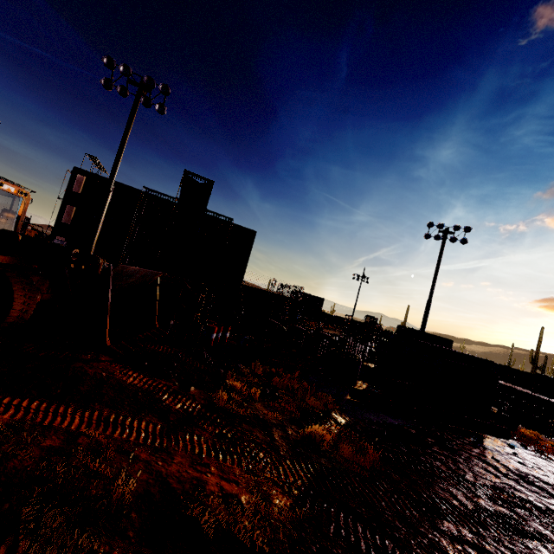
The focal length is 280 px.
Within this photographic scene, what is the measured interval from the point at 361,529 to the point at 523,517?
4.40 meters

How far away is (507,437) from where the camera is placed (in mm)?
11047

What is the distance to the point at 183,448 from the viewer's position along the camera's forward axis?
507cm

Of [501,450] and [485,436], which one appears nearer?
[501,450]

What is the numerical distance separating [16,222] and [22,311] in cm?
408

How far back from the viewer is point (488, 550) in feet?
15.2

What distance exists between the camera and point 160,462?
4477 mm

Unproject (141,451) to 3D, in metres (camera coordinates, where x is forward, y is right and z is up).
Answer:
(4.52, -2.21, -2.85)

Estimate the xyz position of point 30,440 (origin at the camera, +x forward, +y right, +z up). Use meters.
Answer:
(4.24, -3.77, -2.50)

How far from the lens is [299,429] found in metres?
7.12

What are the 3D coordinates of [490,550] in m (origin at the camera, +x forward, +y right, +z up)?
(4.63, 3.57, -4.58)

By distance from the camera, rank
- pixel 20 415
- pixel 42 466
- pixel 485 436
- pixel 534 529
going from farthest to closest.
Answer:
1. pixel 485 436
2. pixel 534 529
3. pixel 20 415
4. pixel 42 466

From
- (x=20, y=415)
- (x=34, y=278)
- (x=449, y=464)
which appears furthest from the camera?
(x=34, y=278)

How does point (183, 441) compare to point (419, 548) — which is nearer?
point (419, 548)

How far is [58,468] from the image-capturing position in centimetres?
376

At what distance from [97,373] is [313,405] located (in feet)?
20.5

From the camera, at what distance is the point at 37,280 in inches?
349

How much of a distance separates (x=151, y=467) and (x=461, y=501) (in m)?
6.34

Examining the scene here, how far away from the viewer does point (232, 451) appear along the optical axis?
532cm

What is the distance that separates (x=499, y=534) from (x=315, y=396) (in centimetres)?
538

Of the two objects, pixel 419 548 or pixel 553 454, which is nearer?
pixel 419 548

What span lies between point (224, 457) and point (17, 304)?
22.4 feet

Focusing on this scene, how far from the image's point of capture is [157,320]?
1163 cm
